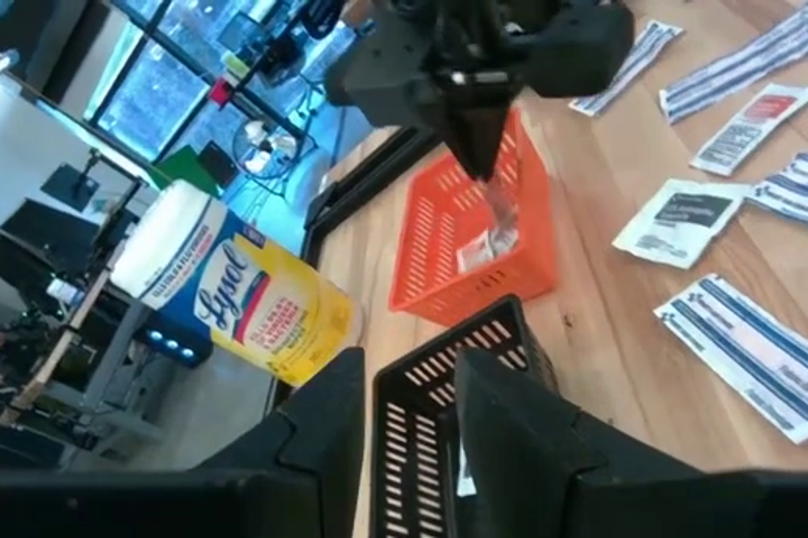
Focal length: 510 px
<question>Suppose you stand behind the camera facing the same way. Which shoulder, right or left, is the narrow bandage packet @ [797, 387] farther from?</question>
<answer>left</answer>
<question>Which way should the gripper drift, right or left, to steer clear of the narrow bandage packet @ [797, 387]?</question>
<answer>left</answer>
